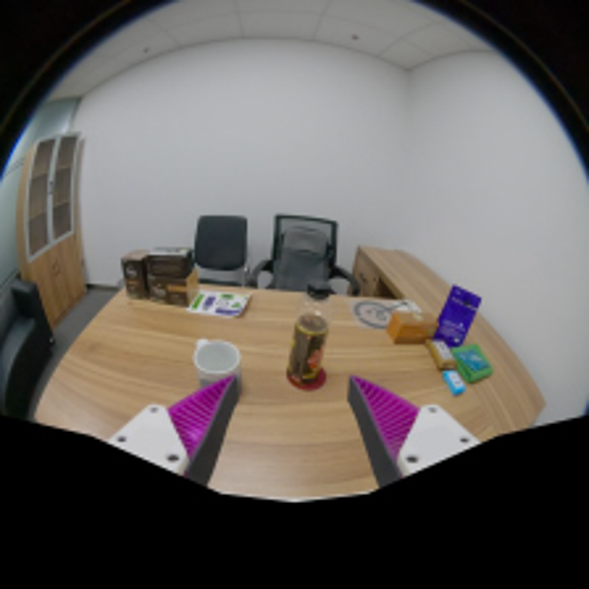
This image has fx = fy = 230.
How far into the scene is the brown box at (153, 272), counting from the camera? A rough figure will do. The brown box at (153, 272) sits about 61 cm away.
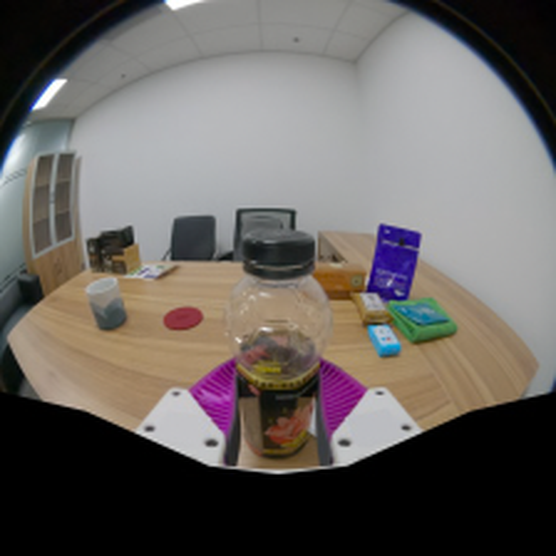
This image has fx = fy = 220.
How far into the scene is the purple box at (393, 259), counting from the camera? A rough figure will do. The purple box at (393, 259) sits about 50 cm away.
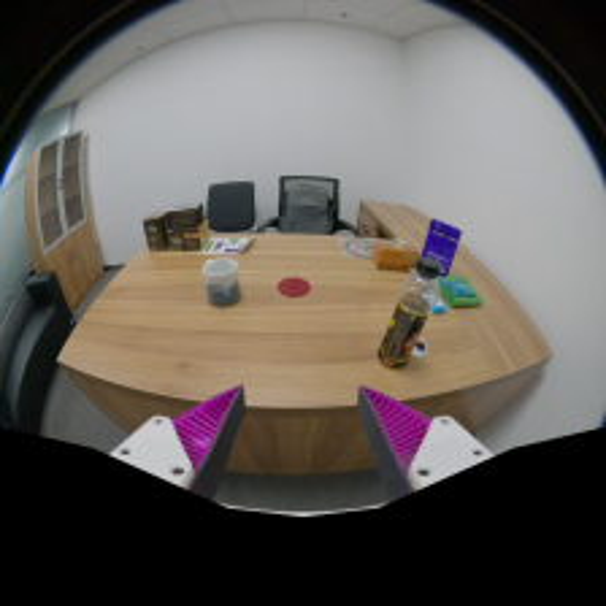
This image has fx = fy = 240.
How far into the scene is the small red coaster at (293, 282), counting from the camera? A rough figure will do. The small red coaster at (293, 282) sits about 67 cm away.
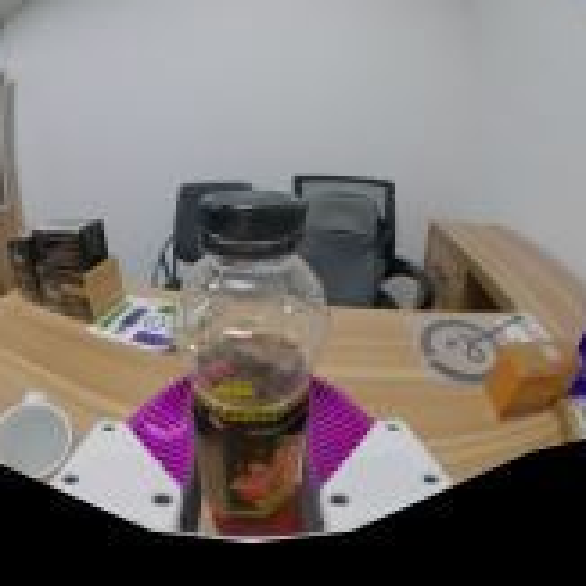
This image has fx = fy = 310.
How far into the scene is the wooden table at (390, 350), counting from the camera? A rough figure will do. The wooden table at (390, 350) sits about 46 cm away.
